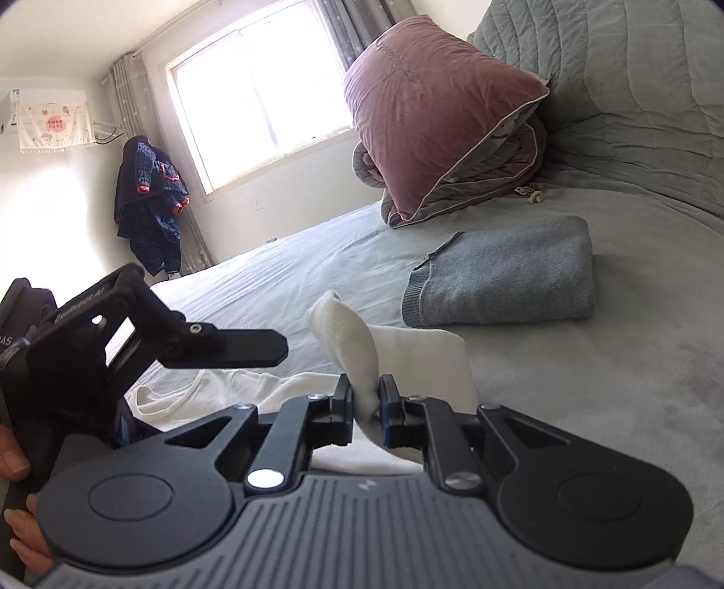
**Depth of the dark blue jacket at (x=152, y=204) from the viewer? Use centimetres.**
212.7 cm.

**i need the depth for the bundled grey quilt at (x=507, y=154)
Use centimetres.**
72.8 cm.

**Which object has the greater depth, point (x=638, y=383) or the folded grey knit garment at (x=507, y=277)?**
The folded grey knit garment at (x=507, y=277).

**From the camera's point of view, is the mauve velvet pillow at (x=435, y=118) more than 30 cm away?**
Yes.

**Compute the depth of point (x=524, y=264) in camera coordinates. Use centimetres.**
29.1 cm.

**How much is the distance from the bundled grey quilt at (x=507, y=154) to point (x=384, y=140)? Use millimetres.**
321 mm.

